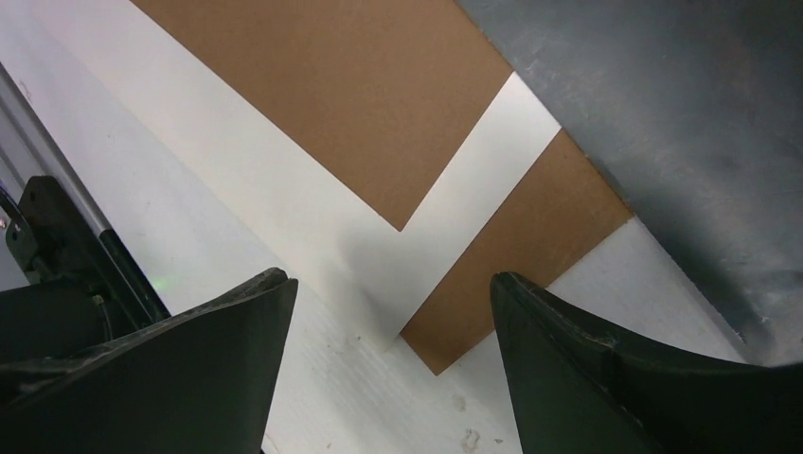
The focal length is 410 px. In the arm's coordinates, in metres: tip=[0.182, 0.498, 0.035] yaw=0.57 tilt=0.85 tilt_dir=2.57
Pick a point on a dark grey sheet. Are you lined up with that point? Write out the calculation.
Dark grey sheet: pixel (682, 124)
Where the gripper would land if lowered vertically: (412, 265)
Gap right in the picture ≈ 0.089 m
Gap up in the picture ≈ 0.052 m
Picture right, in the arm's axes = (cos(yaw), sin(yaw)) = (cos(0.57), sin(0.57)) = (0.842, 0.540)
Picture up, in the arm's axes = (-sin(yaw), cos(yaw)) = (-0.540, 0.842)
Move = gap right × picture right + gap up × picture up = 0.089 × (0.842, 0.540) + 0.052 × (-0.540, 0.842) = (0.047, 0.092) m
Target = tip + move = (0.182, 0.498) + (0.047, 0.092) = (0.229, 0.590) m
Distance to move = √(0.047² + 0.092²) = 0.103 m
Lined up (within 0.02 m)? 0.103 ≥ 0.02, so no
